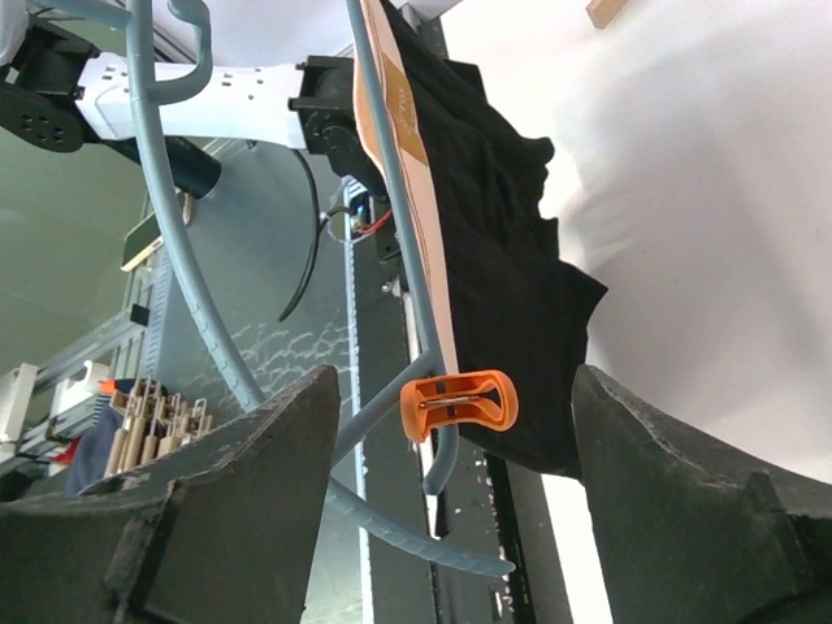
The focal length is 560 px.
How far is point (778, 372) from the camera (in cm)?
34.6
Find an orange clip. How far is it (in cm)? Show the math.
Location: (467, 397)
Endpoints: (402, 413), (517, 397)
Size in the image = sqrt((517 - 402)^2 + (413 - 397)^2) = 116 px
True size ≈ 3.0 cm
Distance from the camera = focal length * true size / size in the image = 560 * 3.0 / 116 = 14.5 cm
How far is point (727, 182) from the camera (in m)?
0.41
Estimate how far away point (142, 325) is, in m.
0.80
